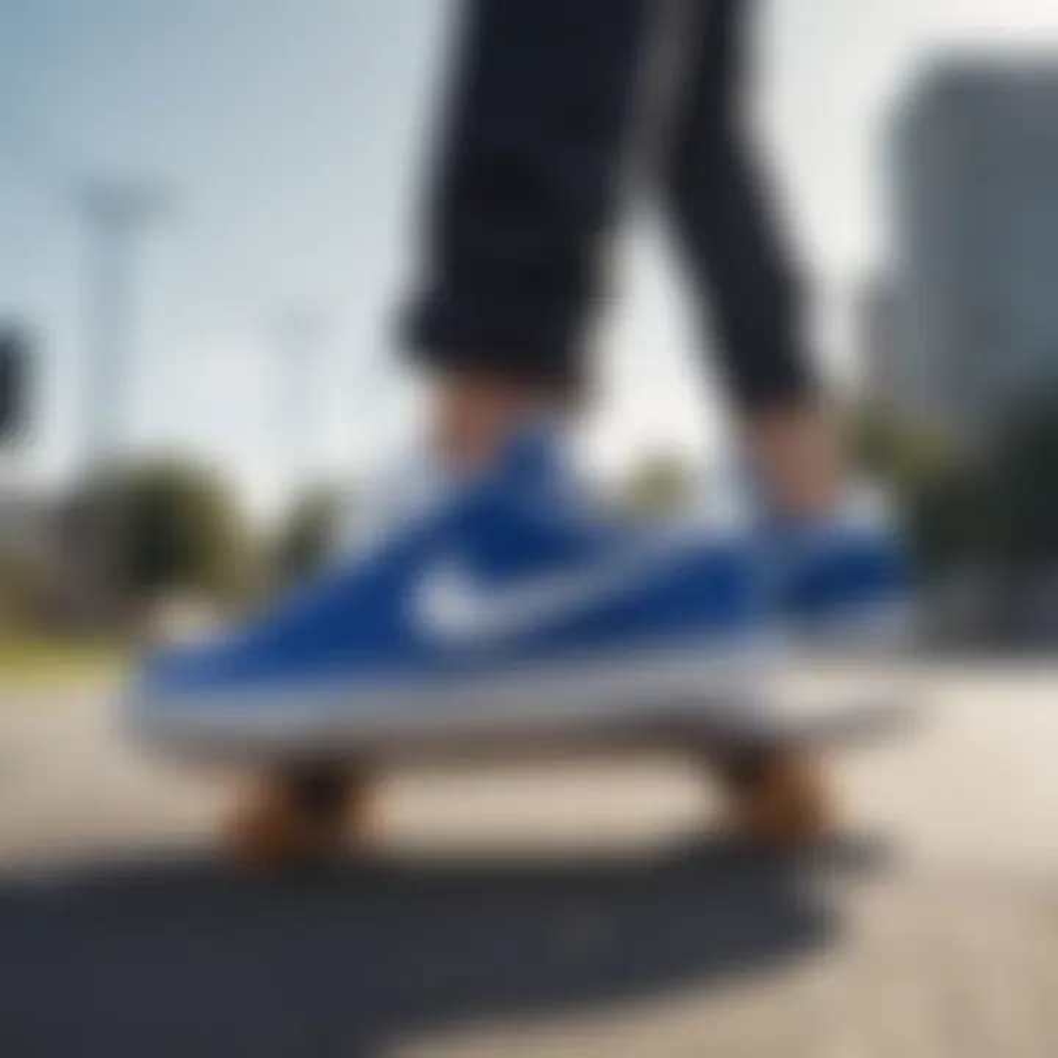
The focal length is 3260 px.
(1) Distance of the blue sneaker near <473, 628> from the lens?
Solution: 1.47 meters or so.
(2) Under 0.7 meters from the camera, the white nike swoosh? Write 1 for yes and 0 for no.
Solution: 0
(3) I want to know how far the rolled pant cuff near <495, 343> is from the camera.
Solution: About 1.43 meters.
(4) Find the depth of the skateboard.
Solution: I'd estimate 1.55 meters.
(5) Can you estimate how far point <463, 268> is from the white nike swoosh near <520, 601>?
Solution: They're about 0.16 meters apart.
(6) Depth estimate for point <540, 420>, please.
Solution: Around 1.45 meters.
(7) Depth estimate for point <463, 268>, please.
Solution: 1.43 meters.
